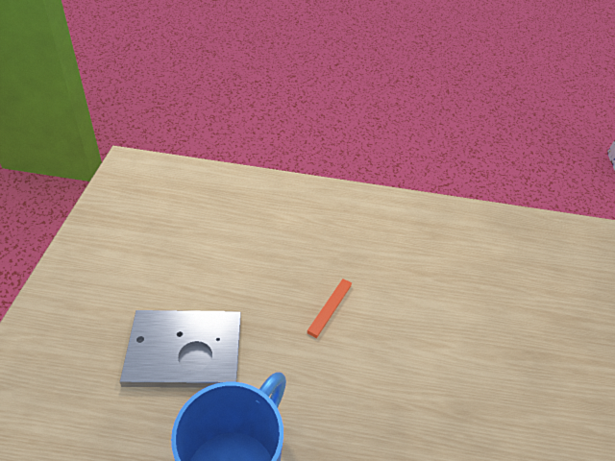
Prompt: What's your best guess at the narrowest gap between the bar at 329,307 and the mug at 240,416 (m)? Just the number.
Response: 0.088

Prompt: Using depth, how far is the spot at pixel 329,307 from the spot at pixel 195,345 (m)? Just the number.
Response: 0.143

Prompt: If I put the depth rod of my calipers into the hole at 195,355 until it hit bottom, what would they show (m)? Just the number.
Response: 0.008

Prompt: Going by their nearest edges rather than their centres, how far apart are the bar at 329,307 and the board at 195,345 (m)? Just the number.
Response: 0.068

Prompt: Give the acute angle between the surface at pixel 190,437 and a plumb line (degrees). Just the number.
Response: 0

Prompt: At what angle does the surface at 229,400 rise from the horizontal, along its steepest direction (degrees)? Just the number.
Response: 90

